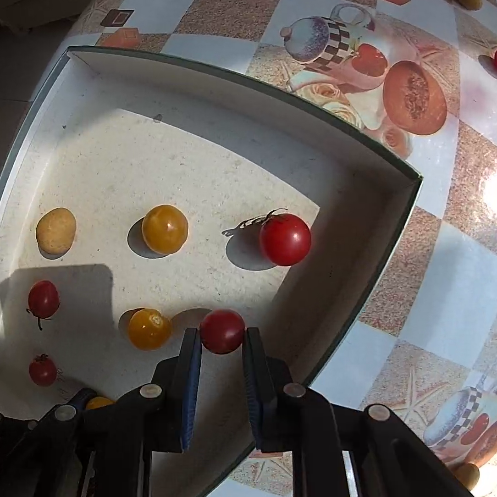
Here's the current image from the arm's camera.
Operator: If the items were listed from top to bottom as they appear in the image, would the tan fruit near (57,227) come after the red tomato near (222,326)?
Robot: no
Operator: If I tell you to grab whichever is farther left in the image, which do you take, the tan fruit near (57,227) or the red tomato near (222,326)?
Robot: the tan fruit
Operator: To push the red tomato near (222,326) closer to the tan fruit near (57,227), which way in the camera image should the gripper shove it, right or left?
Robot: left
